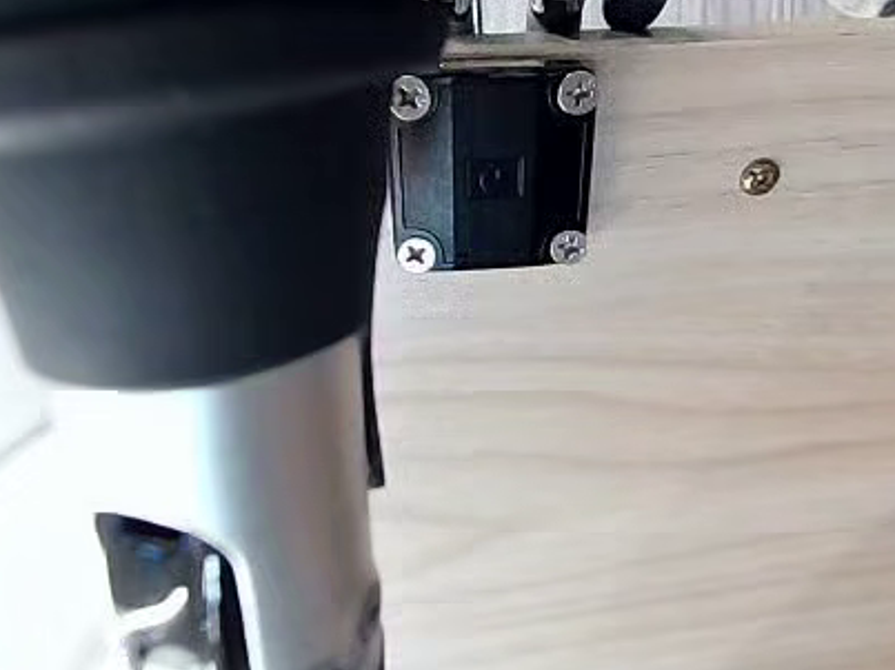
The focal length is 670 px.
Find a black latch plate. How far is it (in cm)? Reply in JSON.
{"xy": [489, 174], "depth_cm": 14.8}
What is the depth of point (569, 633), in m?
0.237
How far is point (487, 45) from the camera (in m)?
0.143
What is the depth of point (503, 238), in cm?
15.4
